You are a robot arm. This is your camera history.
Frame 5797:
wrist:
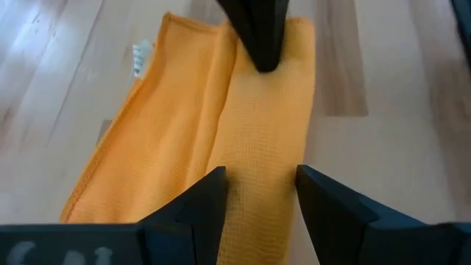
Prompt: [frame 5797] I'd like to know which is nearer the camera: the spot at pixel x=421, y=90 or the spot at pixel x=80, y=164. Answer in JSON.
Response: {"estimate": "spot at pixel x=421, y=90"}

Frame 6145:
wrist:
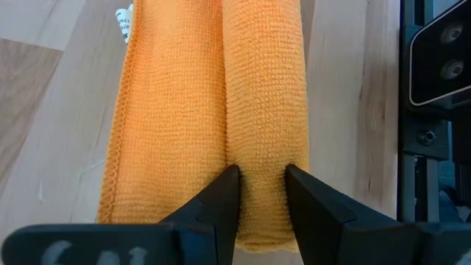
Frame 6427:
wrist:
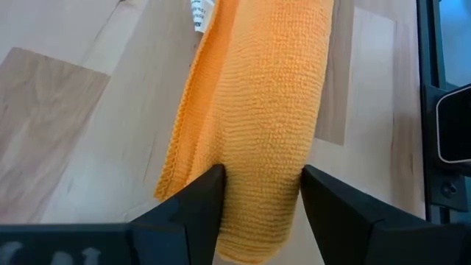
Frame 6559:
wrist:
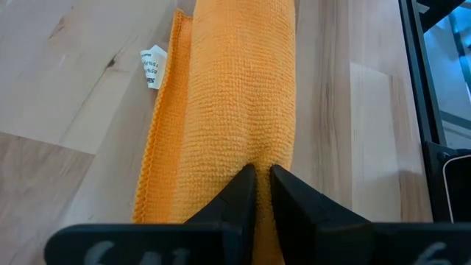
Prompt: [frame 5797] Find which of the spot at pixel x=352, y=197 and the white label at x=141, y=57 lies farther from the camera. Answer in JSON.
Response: {"estimate": "white label at x=141, y=57"}

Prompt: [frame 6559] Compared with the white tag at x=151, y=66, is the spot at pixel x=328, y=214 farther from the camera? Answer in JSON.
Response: {"estimate": false}

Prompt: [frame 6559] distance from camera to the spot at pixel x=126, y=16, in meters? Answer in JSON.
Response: {"estimate_m": 0.119}

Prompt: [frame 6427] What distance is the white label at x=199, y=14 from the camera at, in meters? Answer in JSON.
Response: {"estimate_m": 0.120}

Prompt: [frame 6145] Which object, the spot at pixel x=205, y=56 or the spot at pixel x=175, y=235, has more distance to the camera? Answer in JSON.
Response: {"estimate": "spot at pixel x=205, y=56"}

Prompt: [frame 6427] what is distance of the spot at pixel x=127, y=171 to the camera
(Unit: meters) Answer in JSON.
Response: {"estimate_m": 0.096}

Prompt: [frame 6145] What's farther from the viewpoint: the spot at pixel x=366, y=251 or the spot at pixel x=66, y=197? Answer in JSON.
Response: {"estimate": "spot at pixel x=66, y=197"}

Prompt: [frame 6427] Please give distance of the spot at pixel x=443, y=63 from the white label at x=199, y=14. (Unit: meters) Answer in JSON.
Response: {"estimate_m": 0.145}

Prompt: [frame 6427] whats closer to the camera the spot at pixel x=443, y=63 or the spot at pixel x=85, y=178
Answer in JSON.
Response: {"estimate": "spot at pixel x=85, y=178"}

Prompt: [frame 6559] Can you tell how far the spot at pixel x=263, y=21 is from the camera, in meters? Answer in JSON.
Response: {"estimate_m": 0.121}

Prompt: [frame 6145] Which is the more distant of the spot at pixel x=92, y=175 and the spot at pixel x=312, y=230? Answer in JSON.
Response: {"estimate": "spot at pixel x=92, y=175"}

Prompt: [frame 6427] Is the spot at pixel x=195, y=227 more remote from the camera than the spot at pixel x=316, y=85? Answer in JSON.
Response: {"estimate": false}

